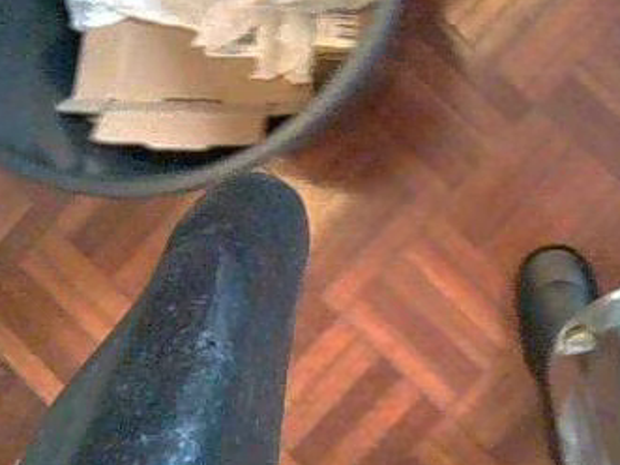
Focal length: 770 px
> Give the depth of the parquet floor @ column 435, row 194 relative to the camera. Roughly is fine.
64 cm.
> From where the camera stands, is the spot at column 53, row 23 or the spot at column 354, row 235 closer?
It looks like the spot at column 53, row 23 is nearer.
> checking depth order, the spot at column 437, row 302 or the spot at column 137, row 147 nearer the camera?
The spot at column 137, row 147, by the look of it.
> How far off is the spot at column 53, row 23 from the parquet floor @ column 435, row 194? Roughly is fine.
Straight line: 32 cm.
